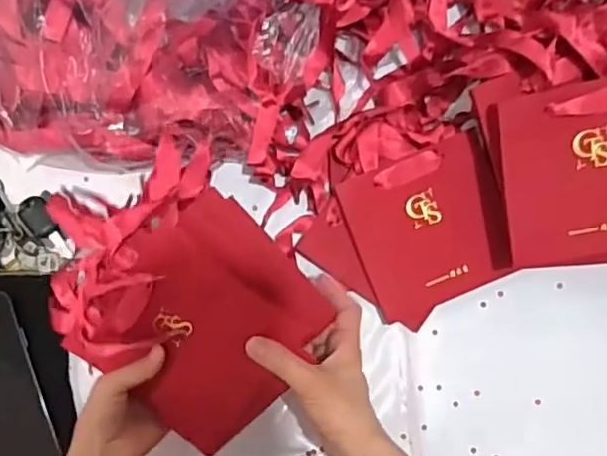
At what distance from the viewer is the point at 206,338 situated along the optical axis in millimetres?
458

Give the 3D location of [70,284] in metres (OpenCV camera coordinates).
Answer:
(-0.193, 0.047, 0.456)

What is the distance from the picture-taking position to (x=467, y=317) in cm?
57.3

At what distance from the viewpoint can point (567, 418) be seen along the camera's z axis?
1.846 ft

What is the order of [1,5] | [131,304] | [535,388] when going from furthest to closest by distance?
[535,388]
[1,5]
[131,304]

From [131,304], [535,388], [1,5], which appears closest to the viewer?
[131,304]

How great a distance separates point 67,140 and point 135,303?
0.192m

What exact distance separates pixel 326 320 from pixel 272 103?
0.666 feet

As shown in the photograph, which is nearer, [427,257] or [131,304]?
[131,304]

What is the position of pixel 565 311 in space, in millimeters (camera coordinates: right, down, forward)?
(246, 83, 586)

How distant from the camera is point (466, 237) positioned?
0.571 meters

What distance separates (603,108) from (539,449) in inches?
11.92

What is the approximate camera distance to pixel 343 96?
59.8cm

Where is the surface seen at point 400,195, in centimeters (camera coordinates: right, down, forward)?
(8.6, -2.7, 55.8)

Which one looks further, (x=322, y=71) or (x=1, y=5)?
(x=322, y=71)

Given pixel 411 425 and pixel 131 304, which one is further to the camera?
pixel 411 425

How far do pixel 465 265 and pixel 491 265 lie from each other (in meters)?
0.023

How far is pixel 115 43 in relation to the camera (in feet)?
1.766

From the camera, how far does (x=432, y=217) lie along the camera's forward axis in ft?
1.862

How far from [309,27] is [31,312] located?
0.370 metres

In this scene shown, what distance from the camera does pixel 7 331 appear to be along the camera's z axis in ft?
1.642

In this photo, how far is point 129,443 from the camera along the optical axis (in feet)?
1.461

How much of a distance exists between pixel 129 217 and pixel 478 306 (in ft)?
1.128
